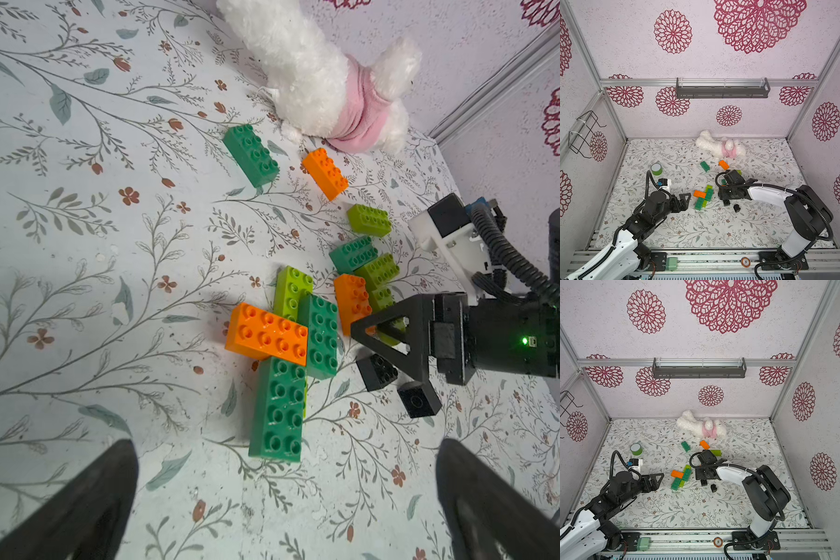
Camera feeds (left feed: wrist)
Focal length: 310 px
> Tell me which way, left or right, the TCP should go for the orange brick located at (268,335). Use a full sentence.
Relative to the gripper, the orange brick located at (268,335) is on the left.
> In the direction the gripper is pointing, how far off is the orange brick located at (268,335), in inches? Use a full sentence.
Depth-wise, along the approach, the orange brick located at (268,335) lies in front of the fingers by 5.3 in.
